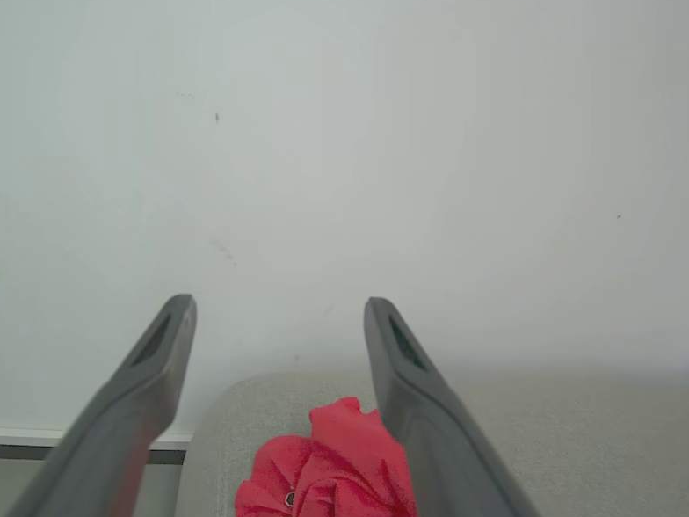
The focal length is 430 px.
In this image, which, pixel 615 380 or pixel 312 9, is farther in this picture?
pixel 615 380

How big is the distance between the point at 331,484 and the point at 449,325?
16.05 inches

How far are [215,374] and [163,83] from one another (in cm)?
41.7

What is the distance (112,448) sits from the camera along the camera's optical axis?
0.206ft

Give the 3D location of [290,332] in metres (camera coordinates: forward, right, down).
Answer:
(0.626, -0.082, 0.111)

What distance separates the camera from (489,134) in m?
0.540

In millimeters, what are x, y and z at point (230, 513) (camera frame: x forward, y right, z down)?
(349, -99, 222)

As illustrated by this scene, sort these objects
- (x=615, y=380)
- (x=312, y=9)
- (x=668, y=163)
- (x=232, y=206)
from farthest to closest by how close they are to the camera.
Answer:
(x=615, y=380) → (x=668, y=163) → (x=232, y=206) → (x=312, y=9)

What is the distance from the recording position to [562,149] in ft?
1.856

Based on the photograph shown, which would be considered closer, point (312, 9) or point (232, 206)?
point (312, 9)

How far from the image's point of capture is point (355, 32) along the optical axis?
458 mm

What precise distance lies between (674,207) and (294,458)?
616mm

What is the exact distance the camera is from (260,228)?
53.7cm

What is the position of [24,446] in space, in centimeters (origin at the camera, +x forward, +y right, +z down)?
(62.1, -53.2, 31.3)

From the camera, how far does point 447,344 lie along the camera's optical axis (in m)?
0.691

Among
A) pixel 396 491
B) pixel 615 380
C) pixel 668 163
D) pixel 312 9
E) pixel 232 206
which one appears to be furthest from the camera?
pixel 615 380

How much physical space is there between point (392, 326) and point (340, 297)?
51.8 centimetres

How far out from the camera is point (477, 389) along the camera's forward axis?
21.22 inches

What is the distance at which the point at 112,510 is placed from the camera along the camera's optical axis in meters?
0.058

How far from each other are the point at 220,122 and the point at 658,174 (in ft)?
1.853

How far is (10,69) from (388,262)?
490mm

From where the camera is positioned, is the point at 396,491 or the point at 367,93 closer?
the point at 396,491

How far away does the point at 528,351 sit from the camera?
725 millimetres
